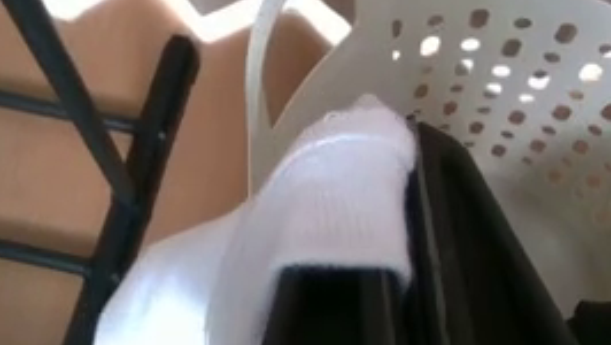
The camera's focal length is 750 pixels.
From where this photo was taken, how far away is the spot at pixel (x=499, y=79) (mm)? Depth: 637 millimetres.
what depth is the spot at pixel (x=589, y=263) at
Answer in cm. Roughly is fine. 73 centimetres, roughly.
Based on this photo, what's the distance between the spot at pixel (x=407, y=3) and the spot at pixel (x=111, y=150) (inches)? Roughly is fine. About 11 inches, straight-line.
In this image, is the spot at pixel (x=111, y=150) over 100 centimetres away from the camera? no
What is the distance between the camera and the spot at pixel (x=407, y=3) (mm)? 544 millimetres, roughly.
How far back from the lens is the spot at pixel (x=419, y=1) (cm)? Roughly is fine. The depth is 55 centimetres.
